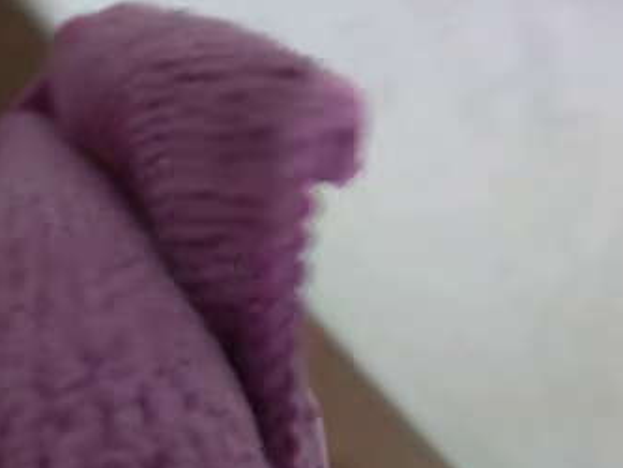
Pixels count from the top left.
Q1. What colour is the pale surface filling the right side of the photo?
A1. Whitish, off-white

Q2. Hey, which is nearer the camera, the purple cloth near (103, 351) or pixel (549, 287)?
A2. purple cloth near (103, 351)

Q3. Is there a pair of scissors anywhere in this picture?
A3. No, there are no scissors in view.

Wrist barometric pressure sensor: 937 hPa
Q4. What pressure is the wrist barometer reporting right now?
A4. 937 hPa

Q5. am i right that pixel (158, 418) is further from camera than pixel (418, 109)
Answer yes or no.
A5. No

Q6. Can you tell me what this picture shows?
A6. A blurry close-up of a folded, ribbed purple cloth on the left, with a pale whitish surface and a brown area behind it.

